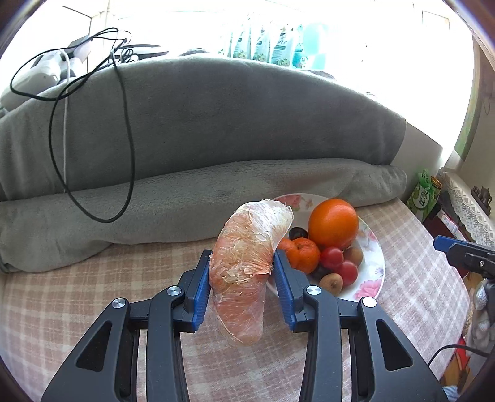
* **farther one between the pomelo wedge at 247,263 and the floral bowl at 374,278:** The floral bowl.
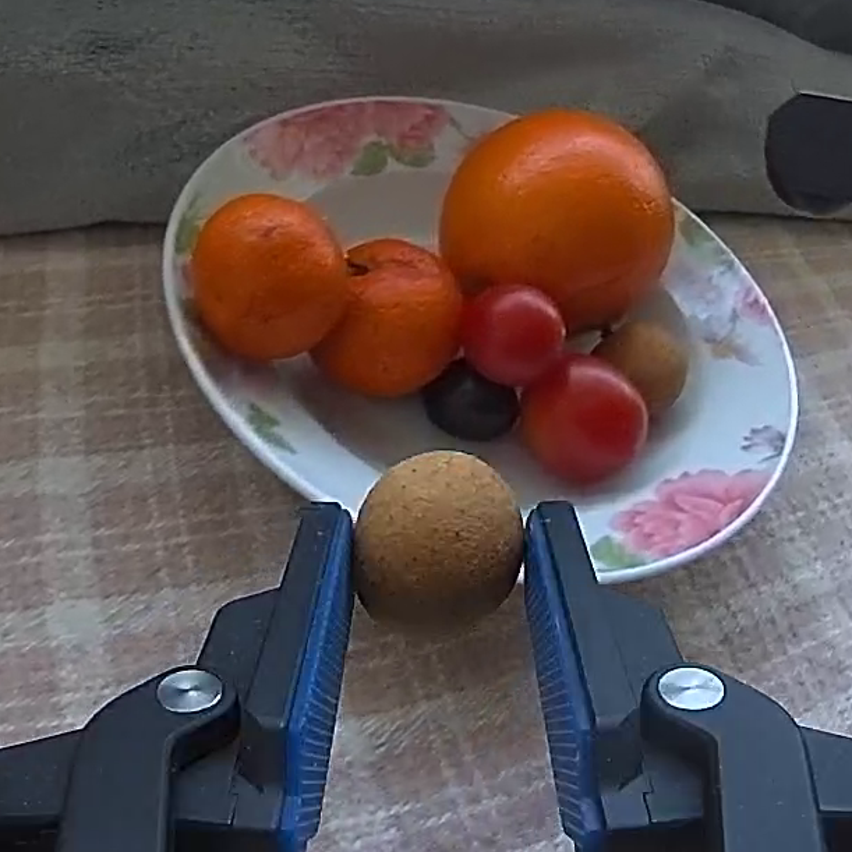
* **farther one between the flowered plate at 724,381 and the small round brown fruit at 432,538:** The flowered plate.
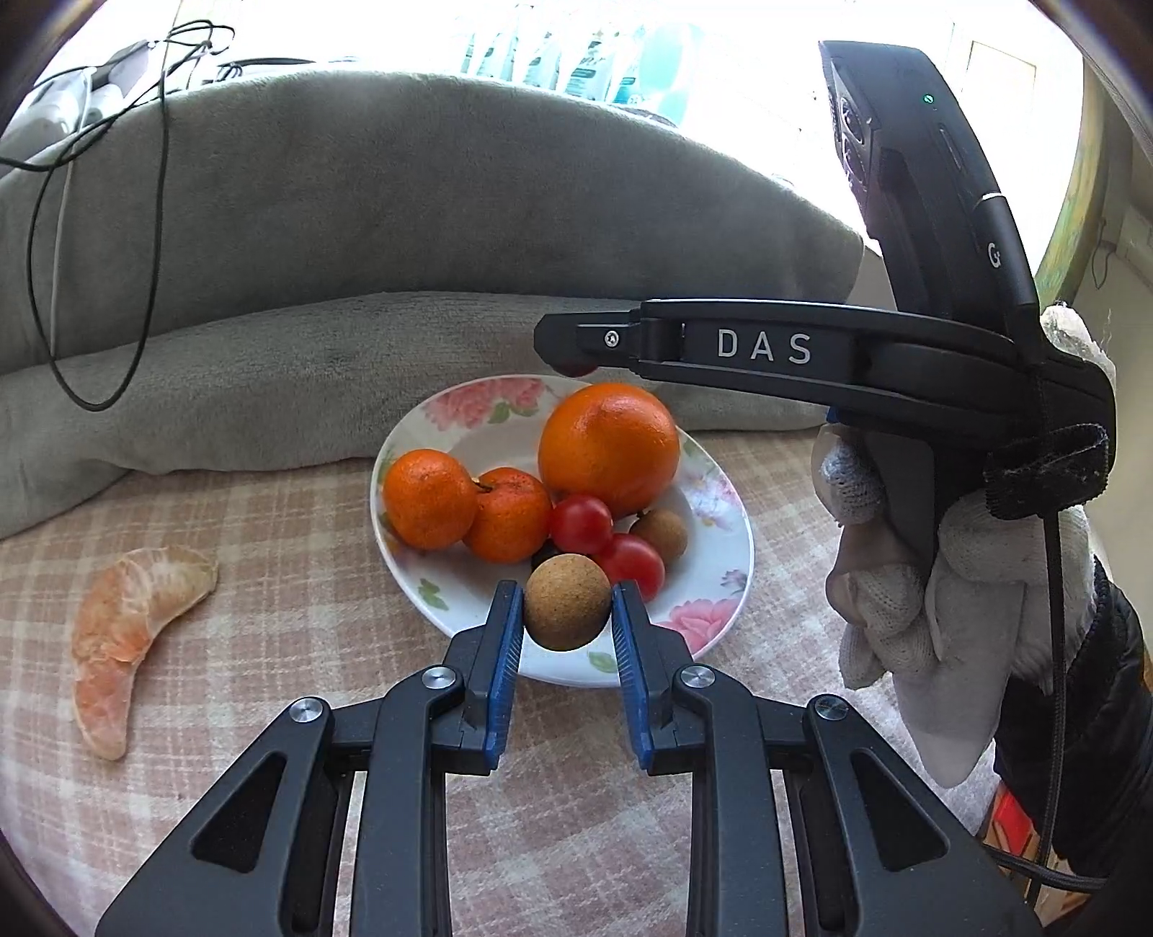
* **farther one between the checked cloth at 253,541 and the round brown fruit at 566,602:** The checked cloth.
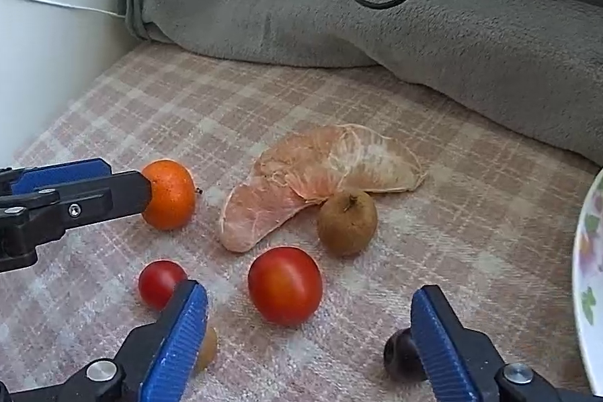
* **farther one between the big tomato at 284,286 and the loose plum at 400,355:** The big tomato.
